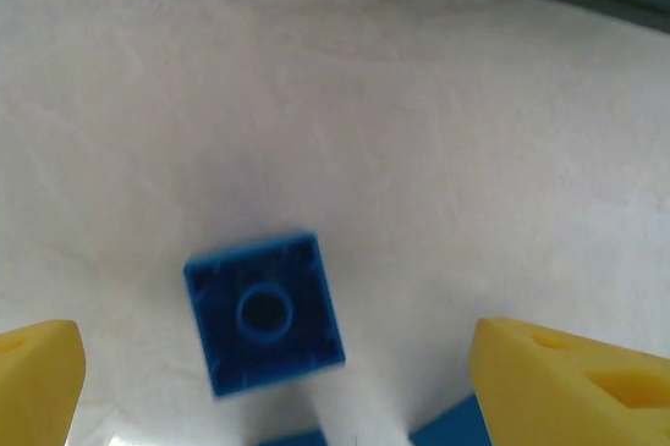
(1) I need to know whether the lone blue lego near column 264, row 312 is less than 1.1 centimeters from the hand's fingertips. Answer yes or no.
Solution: No.
